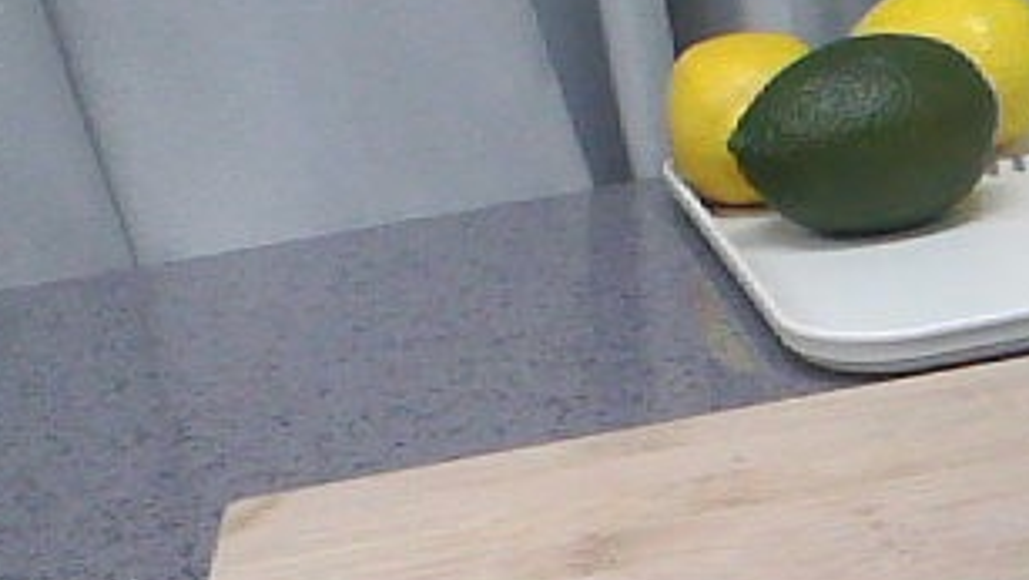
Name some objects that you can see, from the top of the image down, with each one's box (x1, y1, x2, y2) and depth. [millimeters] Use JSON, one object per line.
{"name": "yellow lemon", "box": [667, 30, 808, 205], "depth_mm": 581}
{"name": "dark green avocado", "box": [731, 34, 999, 238], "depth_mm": 514}

